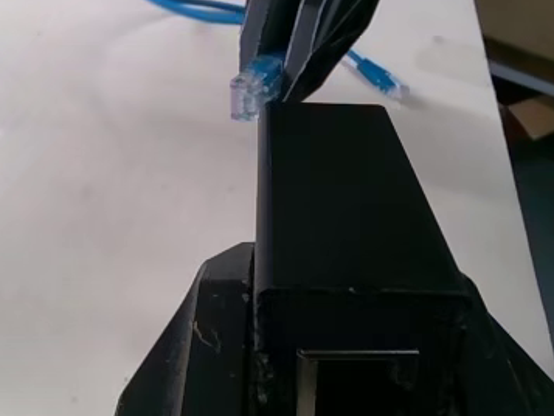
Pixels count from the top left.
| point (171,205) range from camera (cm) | 29.1 |
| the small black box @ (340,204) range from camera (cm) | 7.9 |
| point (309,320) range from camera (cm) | 6.4 |
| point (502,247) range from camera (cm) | 33.0 |
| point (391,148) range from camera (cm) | 9.2 |
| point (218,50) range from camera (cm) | 39.4 |
